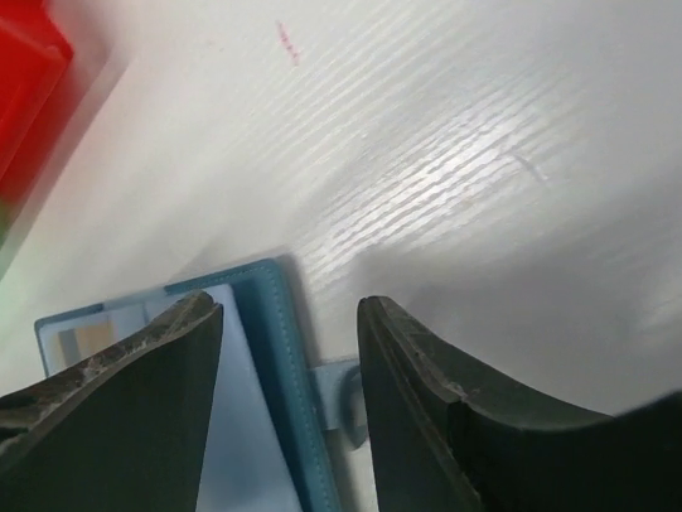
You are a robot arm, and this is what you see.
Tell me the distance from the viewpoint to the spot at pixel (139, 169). It's roughly 221mm from the lens.
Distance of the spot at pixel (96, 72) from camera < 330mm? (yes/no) Yes.
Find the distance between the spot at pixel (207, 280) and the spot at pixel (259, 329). My estimate is 32mm.
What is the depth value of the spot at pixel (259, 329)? 194mm from the camera.
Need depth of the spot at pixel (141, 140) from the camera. The depth is 218mm.
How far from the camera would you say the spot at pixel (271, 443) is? 192mm, roughly.
